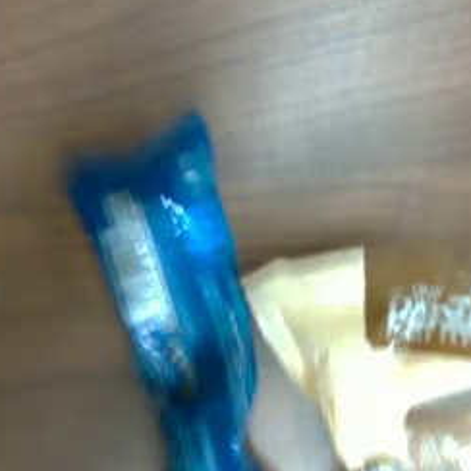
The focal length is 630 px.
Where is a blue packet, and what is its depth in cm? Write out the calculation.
Position in the image: (176, 348)
Opposite edges: (133, 355), (250, 325)
Apparent size = √((250 − 133)² + (355 − 325)²) = 121 px
Physical size ≈ 5.1 cm
Depth = focal length × physical size / apparent size = 630 × 5.1 / 121 = 26.6 cm
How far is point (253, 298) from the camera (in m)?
0.263
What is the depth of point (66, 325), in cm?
28.3
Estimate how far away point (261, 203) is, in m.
0.274
